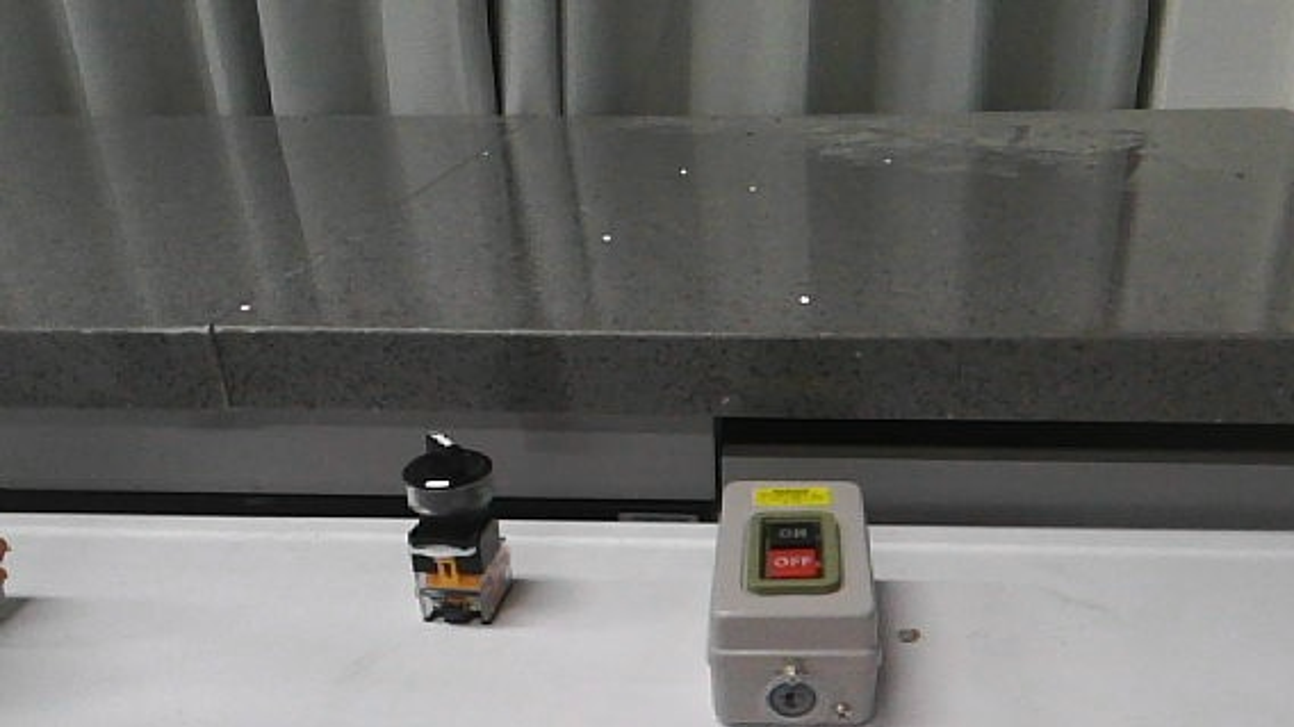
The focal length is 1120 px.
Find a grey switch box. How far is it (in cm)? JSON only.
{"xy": [791, 605], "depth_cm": 37.3}
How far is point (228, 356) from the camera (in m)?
0.496
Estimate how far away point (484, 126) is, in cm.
93.1
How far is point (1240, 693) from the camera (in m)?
0.403
